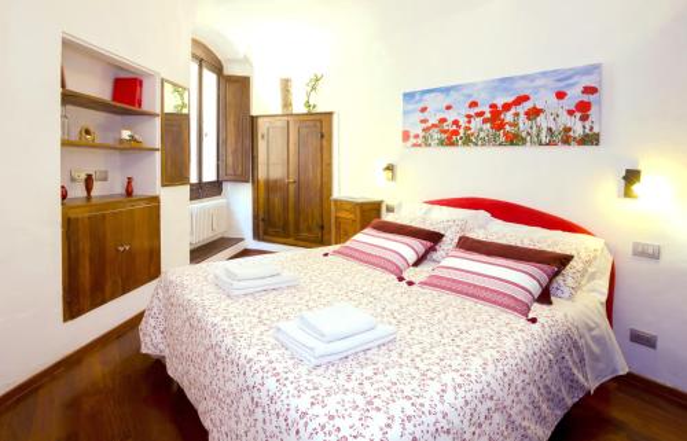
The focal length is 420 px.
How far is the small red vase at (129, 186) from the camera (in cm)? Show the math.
Endpoints: (129, 176), (129, 197)
True size ≈ 17.2 cm
Size in the image = 197 − 176 = 21 px
Depth = focal length × true size ÷ size in the image = 420 × 17.2 ÷ 21 = 344.0 cm
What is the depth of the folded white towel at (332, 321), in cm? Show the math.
Endpoints: (304, 329), (371, 315)
True size ≈ 25.6 cm
Size in the image = √((371 − 304)² + (329 − 315)²) = 68 px
Depth = focal length × true size ÷ size in the image = 420 × 25.6 ÷ 68 = 158.1 cm
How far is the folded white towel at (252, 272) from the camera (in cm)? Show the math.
Endpoints: (223, 273), (280, 270)
True size ≈ 30.1 cm
Size in the image = √((280 − 223)² + (273 − 270)²) = 57 px
Depth = focal length × true size ÷ size in the image = 420 × 30.1 ÷ 57 = 221.8 cm
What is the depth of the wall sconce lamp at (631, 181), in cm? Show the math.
Endpoints: (631, 168), (630, 198)
True size ≈ 17.6 cm
Size in the image = √((631 − 630)² + (198 − 168)²) = 30 px
Depth = focal length × true size ÷ size in the image = 420 × 17.6 ÷ 30 = 246.4 cm
